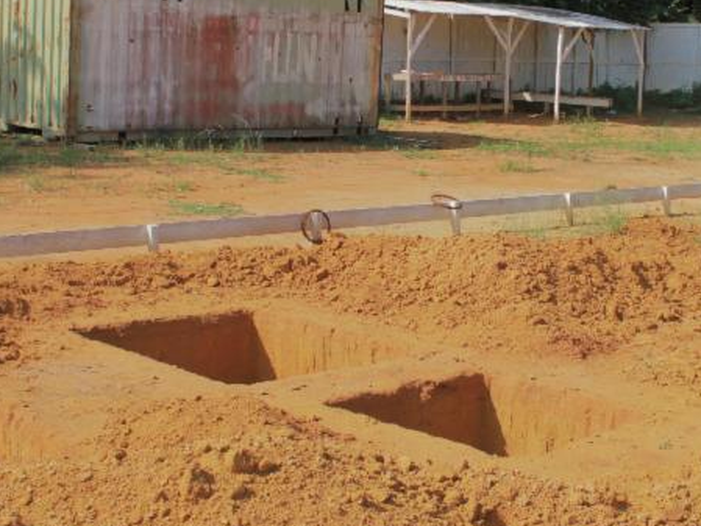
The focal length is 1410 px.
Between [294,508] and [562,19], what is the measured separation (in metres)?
26.6

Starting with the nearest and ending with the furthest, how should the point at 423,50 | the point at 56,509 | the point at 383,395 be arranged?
the point at 56,509, the point at 383,395, the point at 423,50

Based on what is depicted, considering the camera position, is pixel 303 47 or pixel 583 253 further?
pixel 303 47

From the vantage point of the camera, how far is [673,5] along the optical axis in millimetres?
37789

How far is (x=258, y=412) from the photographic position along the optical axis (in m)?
6.41

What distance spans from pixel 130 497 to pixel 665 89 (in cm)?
3282

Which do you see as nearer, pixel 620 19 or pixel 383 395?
pixel 383 395

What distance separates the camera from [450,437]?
28.4 ft

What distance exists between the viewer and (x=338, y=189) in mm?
17604

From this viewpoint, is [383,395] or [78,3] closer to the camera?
[383,395]

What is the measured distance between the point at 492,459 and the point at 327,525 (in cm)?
157

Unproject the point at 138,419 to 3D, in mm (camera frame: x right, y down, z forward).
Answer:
(-986, 725, 6509)

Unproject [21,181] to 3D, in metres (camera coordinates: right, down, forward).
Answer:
(-3.92, -0.96, 16.75)

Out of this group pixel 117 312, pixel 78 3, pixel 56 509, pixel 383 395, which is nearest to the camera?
pixel 56 509

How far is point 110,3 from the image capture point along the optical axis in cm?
2040

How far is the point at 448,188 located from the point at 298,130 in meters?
5.35

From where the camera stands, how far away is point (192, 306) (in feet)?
33.0

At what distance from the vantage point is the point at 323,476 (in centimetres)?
567

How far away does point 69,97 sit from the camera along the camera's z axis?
795 inches

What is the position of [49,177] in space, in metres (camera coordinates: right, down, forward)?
(-3.69, -1.05, 17.25)

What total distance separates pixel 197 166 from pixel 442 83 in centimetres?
1381

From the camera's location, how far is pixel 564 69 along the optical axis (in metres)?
36.2

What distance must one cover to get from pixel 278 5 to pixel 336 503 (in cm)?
1784
